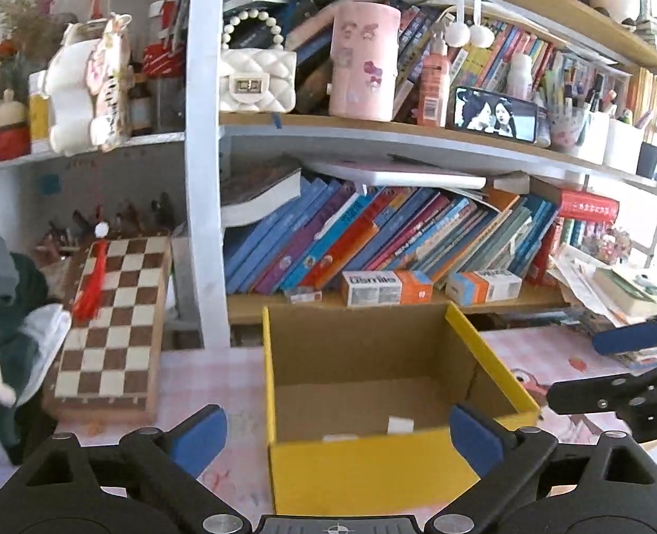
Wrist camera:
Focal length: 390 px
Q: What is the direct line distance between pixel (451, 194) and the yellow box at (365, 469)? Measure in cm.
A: Best guess: 49 cm.
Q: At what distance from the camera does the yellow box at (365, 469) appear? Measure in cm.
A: Close to 28 cm.
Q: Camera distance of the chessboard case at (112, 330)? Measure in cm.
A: 43 cm.
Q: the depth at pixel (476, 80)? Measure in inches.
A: 22 in, roughly.
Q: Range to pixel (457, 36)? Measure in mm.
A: I'd say 419 mm.
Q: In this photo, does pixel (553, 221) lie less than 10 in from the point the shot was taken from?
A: nope
